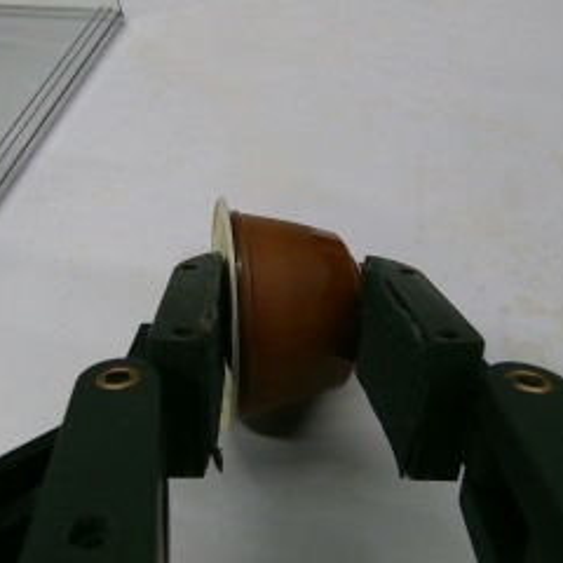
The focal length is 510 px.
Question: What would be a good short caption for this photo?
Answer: Robot gripper holding a brown capsule

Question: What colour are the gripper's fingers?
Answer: The gripper's fingers are black.

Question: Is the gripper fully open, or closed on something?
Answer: Closed on an object

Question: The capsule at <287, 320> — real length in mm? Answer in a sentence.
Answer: The object referred to as the capsule at <287, 320> is roughly 39 mm long.

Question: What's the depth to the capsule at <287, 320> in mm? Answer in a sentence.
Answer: The capsule at <287, 320> has a depth from the camera of 94 mm.

